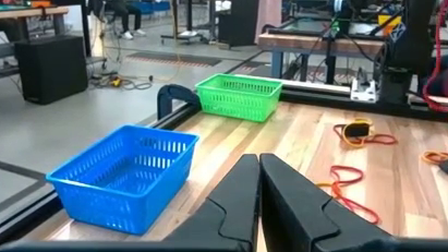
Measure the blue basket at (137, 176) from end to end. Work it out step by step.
Physical span ~ 16.8 cm
Edges: (74, 218), (197, 137)
Apparent span = sqrt((197 - 74)**2 + (218 - 137)**2) = 147 px
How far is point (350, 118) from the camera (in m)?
0.687
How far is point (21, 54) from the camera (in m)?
3.179
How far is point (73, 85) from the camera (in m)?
3.497
